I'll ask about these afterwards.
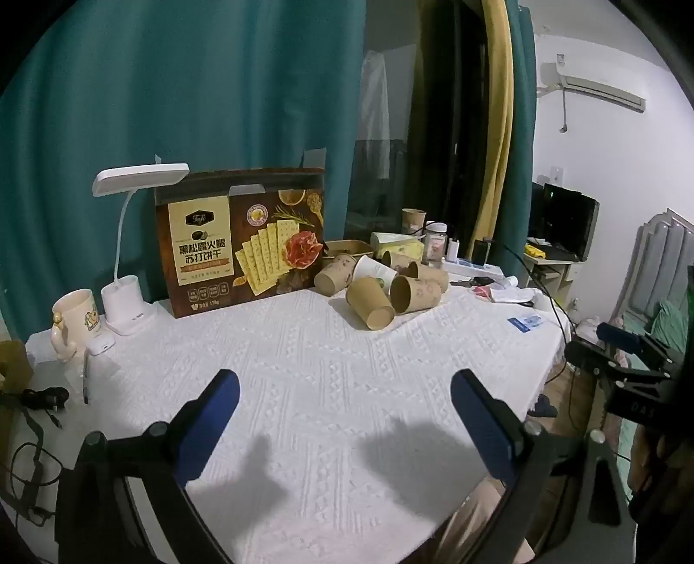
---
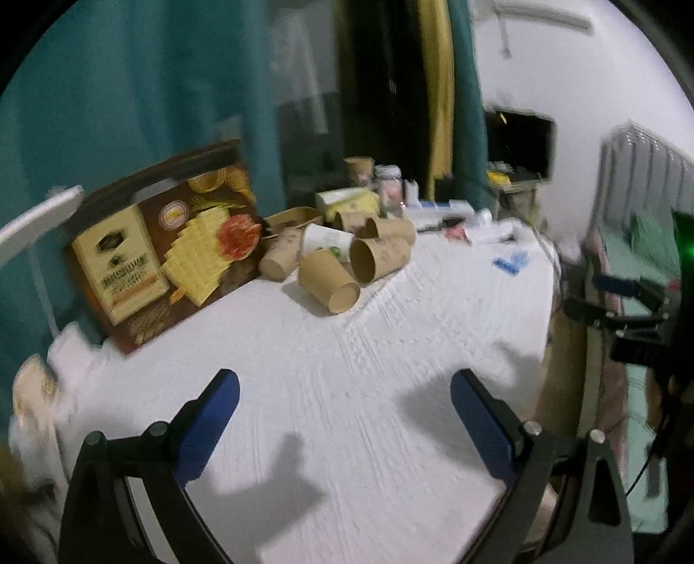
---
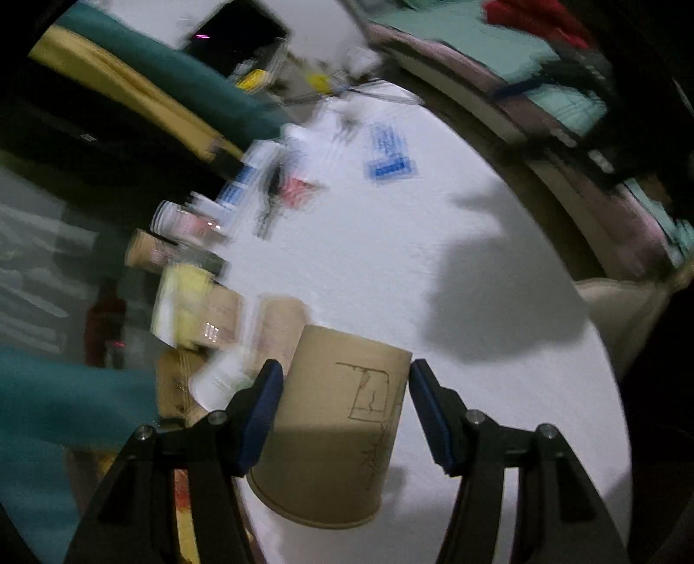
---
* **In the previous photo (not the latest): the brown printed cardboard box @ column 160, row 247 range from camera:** 32.6 cm.
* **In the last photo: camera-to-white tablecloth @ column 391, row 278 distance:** 26.4 cm.
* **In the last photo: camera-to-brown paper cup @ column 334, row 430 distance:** 8.7 cm.
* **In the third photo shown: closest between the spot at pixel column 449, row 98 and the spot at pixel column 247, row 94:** The spot at pixel column 247, row 94.
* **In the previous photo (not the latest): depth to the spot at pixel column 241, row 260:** 44.6 cm.
